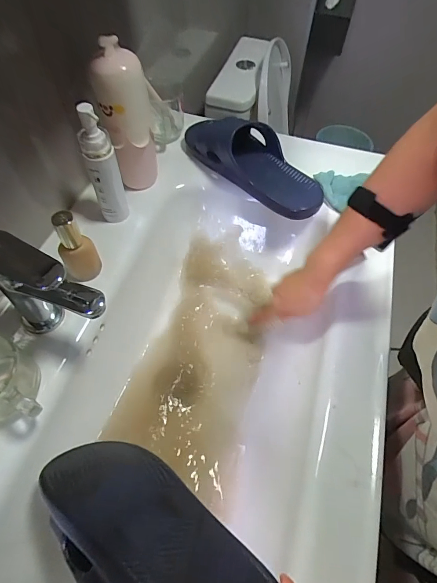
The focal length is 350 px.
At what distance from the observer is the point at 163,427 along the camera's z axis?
1.655 ft

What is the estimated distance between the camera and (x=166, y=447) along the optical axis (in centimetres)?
48.8

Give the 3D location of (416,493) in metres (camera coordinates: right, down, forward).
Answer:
(0.225, 0.229, 0.396)

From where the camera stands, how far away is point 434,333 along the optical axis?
0.983 feet

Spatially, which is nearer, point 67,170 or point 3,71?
point 3,71

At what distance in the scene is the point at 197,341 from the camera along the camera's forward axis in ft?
1.873

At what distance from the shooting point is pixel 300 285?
0.489 m

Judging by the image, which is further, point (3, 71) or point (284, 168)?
point (284, 168)

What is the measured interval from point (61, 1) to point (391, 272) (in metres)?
0.609

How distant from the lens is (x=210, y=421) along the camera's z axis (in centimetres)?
50.9

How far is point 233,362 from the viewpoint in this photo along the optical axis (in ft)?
1.828

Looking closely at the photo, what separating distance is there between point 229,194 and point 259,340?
0.266 m

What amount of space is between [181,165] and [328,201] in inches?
10.42

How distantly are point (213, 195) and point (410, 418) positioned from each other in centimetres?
45.7

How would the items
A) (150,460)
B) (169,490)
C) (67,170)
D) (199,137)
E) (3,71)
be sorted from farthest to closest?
(199,137) → (67,170) → (3,71) → (150,460) → (169,490)

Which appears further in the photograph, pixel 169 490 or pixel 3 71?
pixel 3 71

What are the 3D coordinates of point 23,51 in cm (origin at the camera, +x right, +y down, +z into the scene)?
(-24.6, -30.3, 44.0)

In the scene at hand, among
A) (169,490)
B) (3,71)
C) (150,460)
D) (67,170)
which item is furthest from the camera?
(67,170)

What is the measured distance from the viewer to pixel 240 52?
108.5 centimetres

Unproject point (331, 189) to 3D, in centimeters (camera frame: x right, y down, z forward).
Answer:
(19.4, -17.5, 60.0)

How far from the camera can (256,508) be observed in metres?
0.435

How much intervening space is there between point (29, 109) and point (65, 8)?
0.166 metres

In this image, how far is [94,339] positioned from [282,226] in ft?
1.205
